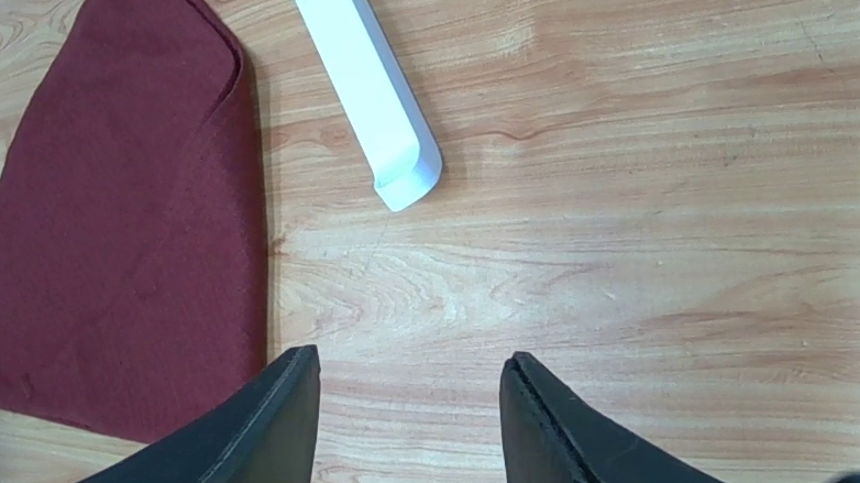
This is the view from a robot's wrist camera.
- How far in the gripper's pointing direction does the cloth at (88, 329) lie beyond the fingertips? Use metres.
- 0.210 metres
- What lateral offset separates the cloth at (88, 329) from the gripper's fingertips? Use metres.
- Left by 0.230 metres
